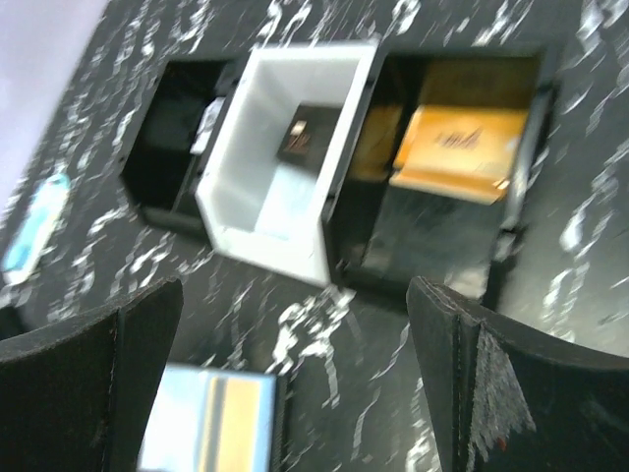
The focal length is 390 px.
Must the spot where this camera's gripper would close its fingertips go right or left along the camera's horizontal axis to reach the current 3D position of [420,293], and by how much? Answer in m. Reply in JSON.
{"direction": "right", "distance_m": 0.044}

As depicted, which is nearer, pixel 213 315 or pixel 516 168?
pixel 516 168

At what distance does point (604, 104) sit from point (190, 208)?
385mm

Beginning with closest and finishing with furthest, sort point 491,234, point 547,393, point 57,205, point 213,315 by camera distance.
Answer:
1. point 547,393
2. point 491,234
3. point 213,315
4. point 57,205

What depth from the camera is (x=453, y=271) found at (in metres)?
0.29

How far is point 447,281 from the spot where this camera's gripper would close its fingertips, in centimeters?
17.5

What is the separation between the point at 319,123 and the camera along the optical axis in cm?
36.3

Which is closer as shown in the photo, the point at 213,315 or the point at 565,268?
the point at 565,268

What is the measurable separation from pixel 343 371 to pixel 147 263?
0.866 feet

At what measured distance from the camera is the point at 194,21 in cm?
53.3

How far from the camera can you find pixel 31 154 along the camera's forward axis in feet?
2.09

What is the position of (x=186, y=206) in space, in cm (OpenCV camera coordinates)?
(-14.4, -3.6, 43.2)

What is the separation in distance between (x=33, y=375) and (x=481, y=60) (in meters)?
0.28

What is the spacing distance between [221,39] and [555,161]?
16.40 inches

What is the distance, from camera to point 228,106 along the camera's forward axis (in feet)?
1.10

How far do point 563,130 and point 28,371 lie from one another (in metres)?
0.34

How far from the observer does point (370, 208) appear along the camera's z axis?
310 mm

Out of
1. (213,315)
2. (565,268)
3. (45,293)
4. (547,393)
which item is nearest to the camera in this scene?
(547,393)

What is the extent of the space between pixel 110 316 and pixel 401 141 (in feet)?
0.92

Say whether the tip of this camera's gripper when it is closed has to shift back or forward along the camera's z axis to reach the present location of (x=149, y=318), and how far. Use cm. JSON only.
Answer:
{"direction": "back", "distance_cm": 3.5}

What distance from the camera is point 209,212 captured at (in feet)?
1.09

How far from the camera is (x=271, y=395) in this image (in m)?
0.32

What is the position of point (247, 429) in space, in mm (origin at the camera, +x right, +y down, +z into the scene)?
(-56, 157, 318)

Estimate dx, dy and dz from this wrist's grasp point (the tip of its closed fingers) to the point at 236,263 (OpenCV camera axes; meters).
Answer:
(-0.070, 0.006, 0.235)

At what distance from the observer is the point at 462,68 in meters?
0.27

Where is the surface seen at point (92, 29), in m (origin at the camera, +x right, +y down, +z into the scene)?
(-0.386, -0.366, 0.664)

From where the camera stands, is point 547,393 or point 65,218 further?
point 65,218
